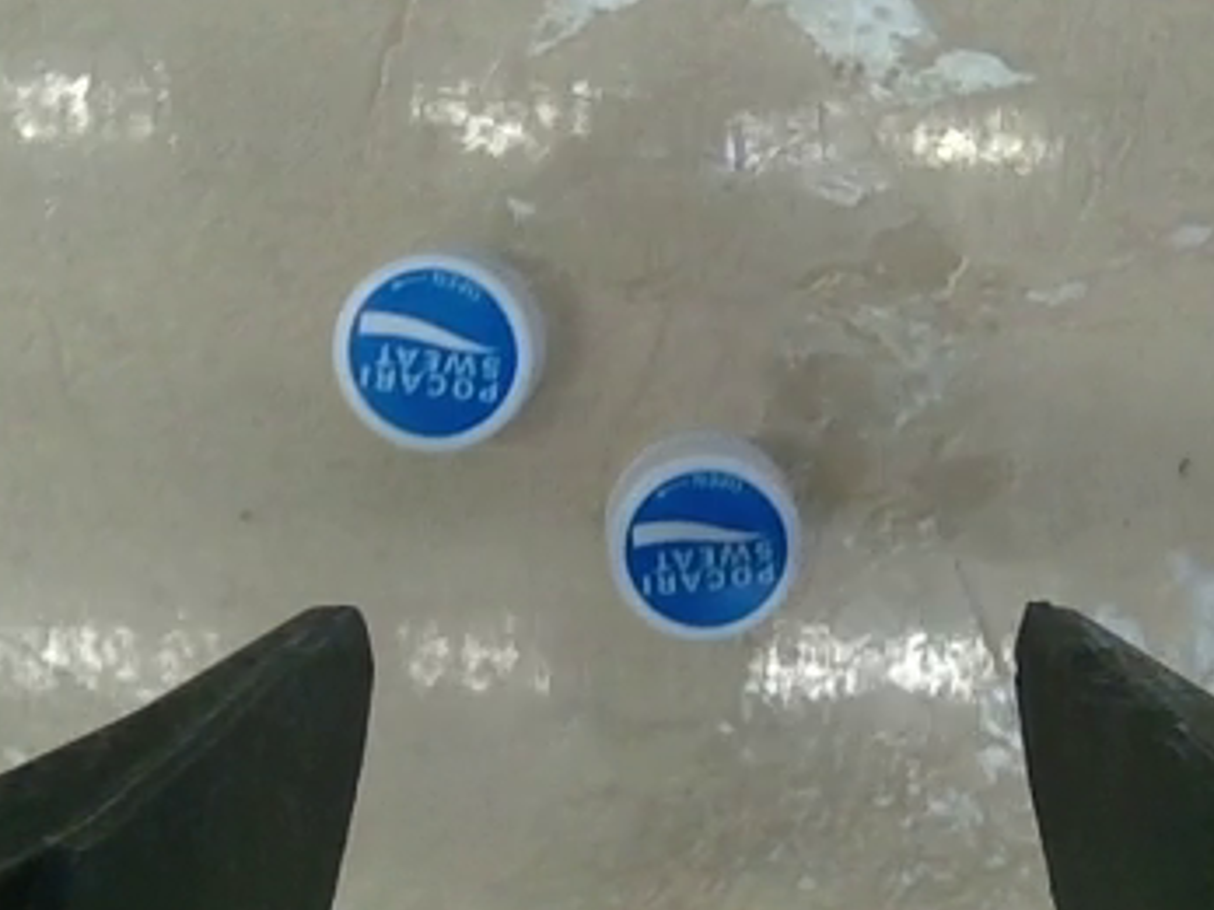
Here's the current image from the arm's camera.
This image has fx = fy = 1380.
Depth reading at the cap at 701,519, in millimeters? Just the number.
204

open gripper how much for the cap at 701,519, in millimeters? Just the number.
29

